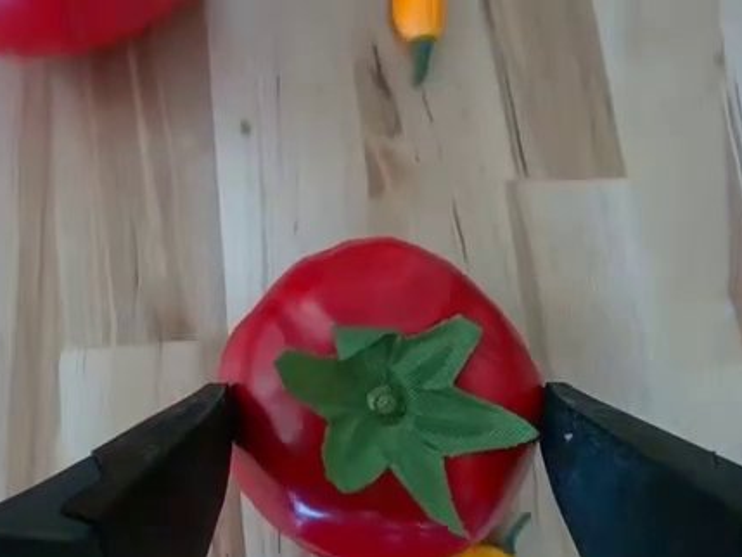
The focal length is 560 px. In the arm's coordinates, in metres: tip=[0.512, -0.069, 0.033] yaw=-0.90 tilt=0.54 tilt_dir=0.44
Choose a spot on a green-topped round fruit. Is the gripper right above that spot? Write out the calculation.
Green-topped round fruit: at (381, 407)
Spot straight below the gripper: (393, 414)
Gap right in the picture ~ -0.006 m
Gap up in the picture ~ 0.001 m
Picture right, in the arm's axes = (cos(yaw), sin(yaw)) = (cos(-0.90), sin(-0.90)) = (0.622, -0.783)
Picture up, in the arm's axes = (-sin(yaw), cos(yaw)) = (0.783, 0.622)
Move = gap right * picture right + gap up * picture up = -0.006 * (0.622, -0.783) + 0.001 * (0.783, 0.622) = (-0.003, 0.005) m
Goal = tip + move = (0.512, -0.069) + (-0.003, 0.005) = (0.509, -0.064) m
Distance to move = sqrt((-0.003)**2 + 0.005**2) = 0.006 m
Lined up (within 0.02 m)? 0.006 < 0.02, so yes
